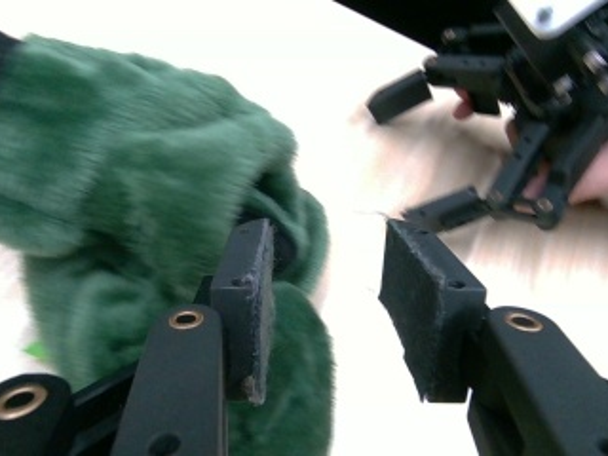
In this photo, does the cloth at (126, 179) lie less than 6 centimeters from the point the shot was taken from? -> no
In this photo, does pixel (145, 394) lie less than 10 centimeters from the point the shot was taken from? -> yes
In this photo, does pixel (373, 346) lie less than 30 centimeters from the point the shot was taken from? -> yes
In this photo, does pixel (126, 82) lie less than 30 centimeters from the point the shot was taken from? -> yes
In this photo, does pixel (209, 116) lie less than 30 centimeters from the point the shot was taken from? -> yes
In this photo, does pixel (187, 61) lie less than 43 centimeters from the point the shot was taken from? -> yes
